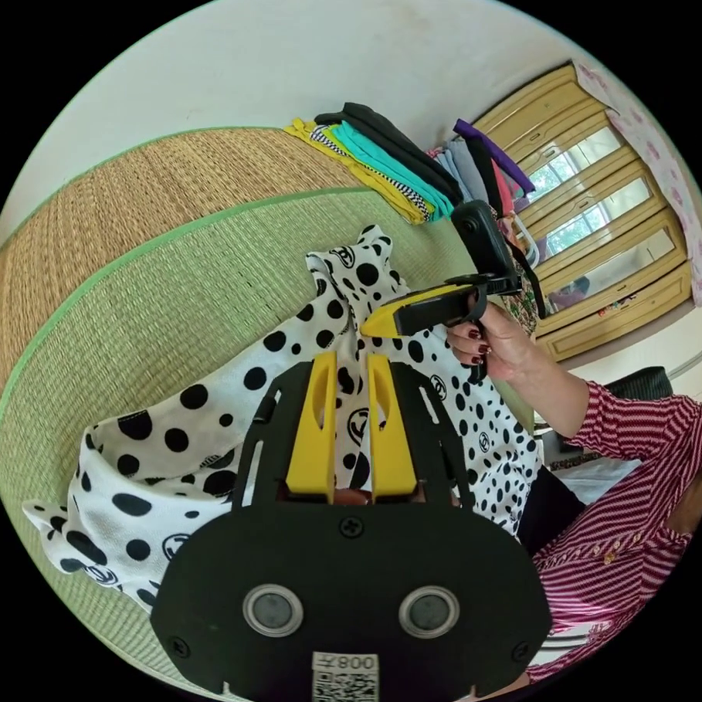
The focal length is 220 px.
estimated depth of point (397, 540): 41 mm
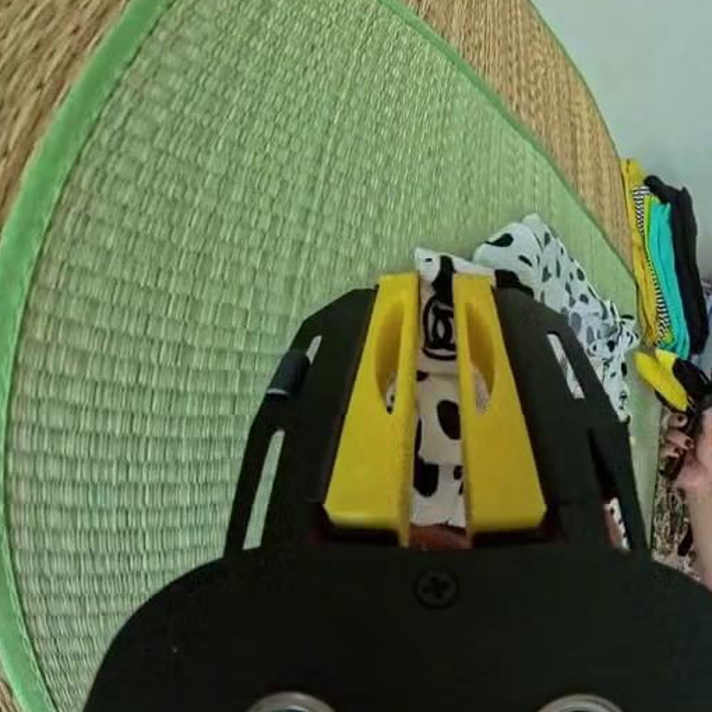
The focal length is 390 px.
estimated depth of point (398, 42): 198 mm
